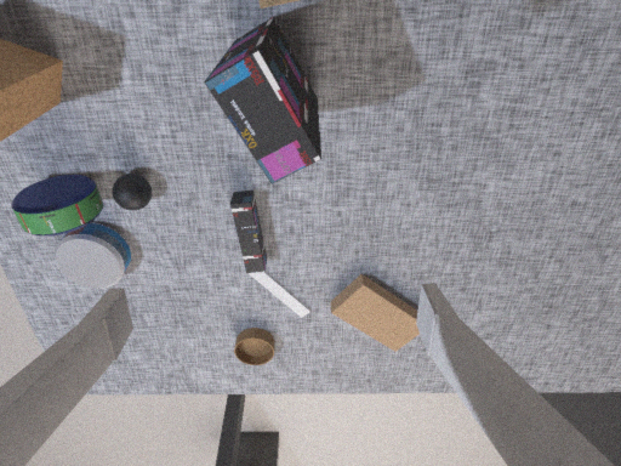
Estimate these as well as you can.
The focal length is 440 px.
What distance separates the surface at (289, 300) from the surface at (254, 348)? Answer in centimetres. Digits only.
11.4
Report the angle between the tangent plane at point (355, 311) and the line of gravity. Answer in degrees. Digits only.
90
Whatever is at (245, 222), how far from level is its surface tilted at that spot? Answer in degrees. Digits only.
0
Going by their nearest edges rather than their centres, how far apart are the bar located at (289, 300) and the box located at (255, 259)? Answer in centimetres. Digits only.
0.9
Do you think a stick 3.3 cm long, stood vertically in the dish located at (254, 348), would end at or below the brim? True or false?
false
